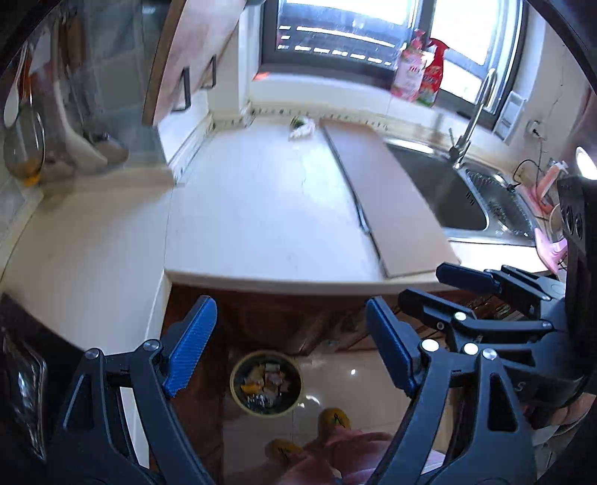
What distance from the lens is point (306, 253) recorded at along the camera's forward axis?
35.8cm

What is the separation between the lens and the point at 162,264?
324 millimetres

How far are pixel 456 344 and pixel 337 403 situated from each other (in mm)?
1069

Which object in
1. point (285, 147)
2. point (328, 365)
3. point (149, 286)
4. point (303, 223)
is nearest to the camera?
point (149, 286)

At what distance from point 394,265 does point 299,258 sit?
0.15 m

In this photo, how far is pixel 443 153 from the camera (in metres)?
0.74

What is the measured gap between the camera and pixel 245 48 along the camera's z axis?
503 millimetres

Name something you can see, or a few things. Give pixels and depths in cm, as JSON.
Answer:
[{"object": "pale stone countertop", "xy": [261, 209], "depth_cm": 41.1}, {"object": "round yellow-rimmed dark trash bin", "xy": [265, 388], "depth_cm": 80.6}]

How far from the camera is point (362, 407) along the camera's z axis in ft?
2.75

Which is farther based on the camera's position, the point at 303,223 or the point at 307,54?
the point at 307,54

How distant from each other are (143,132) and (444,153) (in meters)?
1.00

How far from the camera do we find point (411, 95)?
0.69 metres

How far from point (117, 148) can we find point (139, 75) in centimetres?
18.4

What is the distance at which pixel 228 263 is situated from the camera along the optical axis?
1.108 ft

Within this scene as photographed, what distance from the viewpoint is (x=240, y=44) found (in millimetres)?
465

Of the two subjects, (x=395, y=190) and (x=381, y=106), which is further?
(x=381, y=106)

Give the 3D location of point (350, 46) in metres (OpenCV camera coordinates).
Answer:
(0.219, -0.747, 0.660)

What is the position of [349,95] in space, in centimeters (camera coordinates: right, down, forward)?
(18.6, -48.5, 67.4)
